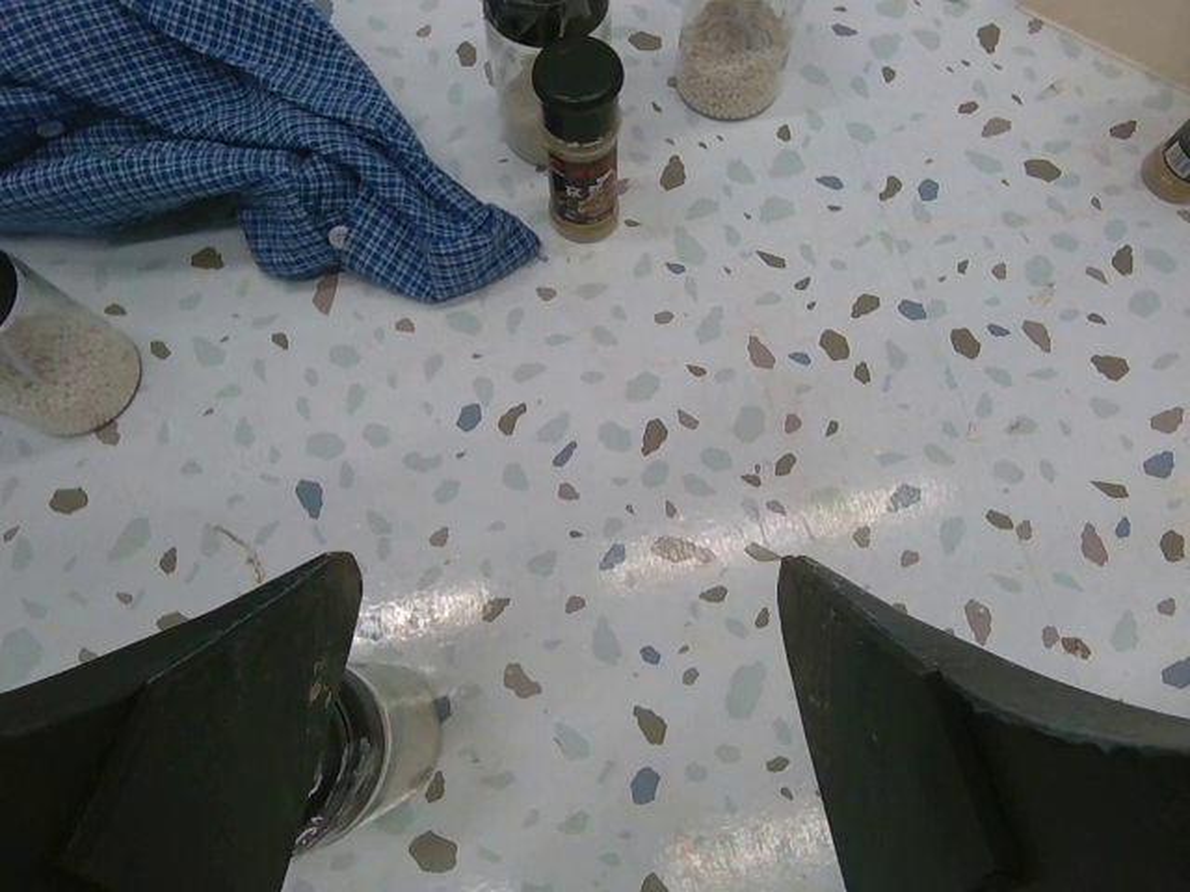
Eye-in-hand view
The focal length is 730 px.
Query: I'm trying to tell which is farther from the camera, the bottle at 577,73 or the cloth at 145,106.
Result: cloth
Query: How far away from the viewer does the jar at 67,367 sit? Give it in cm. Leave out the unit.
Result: 34.1
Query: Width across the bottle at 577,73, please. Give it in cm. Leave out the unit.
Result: 3.3
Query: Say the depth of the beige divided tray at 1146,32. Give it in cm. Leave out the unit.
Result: 43.1
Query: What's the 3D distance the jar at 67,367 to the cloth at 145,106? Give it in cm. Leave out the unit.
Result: 14.4
